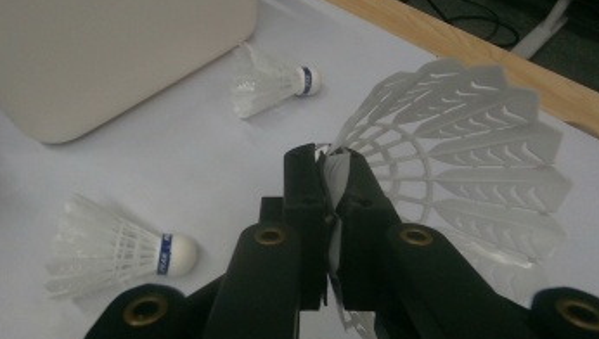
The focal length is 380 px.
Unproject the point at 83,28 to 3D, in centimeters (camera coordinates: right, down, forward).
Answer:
(-14.4, -9.4, 24.0)

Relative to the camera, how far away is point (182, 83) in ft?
1.150

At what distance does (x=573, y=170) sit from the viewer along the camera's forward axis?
320 mm

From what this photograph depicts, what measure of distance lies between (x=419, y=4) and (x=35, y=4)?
1622 mm

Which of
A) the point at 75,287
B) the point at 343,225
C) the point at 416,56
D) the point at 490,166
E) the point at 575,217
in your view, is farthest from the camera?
the point at 416,56

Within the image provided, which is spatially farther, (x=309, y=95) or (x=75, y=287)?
(x=309, y=95)

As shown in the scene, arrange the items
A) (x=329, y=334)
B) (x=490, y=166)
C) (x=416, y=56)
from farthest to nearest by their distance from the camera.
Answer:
(x=416, y=56)
(x=329, y=334)
(x=490, y=166)

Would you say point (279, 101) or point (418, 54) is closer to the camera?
point (279, 101)

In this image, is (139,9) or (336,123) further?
(336,123)

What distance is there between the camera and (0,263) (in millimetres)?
242

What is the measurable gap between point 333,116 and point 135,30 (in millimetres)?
175

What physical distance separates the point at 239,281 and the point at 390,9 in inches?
19.35

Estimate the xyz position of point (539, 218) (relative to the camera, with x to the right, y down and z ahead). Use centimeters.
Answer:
(8.9, 1.8, 14.3)

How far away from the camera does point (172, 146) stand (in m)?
0.308

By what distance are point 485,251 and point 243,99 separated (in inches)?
9.26

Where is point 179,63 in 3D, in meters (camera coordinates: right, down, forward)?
(-0.107, -0.094, 0.326)

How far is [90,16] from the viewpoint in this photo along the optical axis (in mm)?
239

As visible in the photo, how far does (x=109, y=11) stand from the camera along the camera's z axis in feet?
0.807

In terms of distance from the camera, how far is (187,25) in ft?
1.005

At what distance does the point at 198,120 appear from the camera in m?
0.326

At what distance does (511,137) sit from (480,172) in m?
0.021

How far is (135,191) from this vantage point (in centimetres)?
28.1

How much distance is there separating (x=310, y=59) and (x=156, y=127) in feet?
0.547
